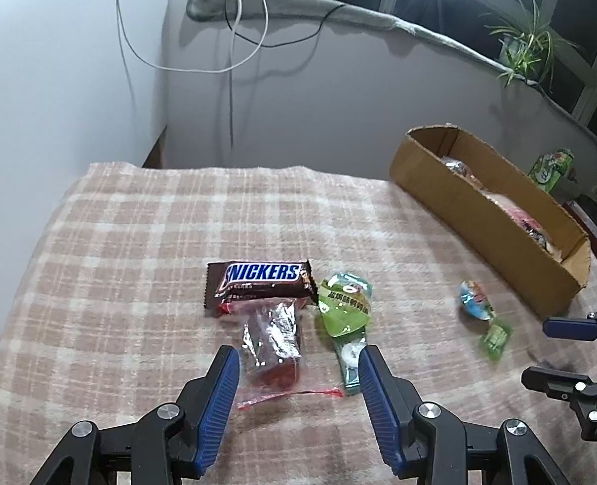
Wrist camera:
Operator: Out of the spot at pixel (532, 297) and the spot at pixel (487, 166), which one is the farther away?
Robot: The spot at pixel (487, 166)
Operator: Tell me whether the spot at pixel (255, 232) is closer to the camera than the spot at pixel (471, 384). True or false?
Robot: False
Operator: What distance is the spot at pixel (464, 206) from the camera at in m?
Robot: 0.269m
Operator: In three-dimensional space, how far apart are the spot at pixel (471, 384) and the spot at pixel (163, 427) in m?
Robot: 0.205m
Operator: Depth estimate for the spot at pixel (163, 427), please. Give it in m.
Robot: 0.061m
Operator: Please report the distance between the lens and the spot at pixel (515, 57). Give it in m.
Robot: 0.468m
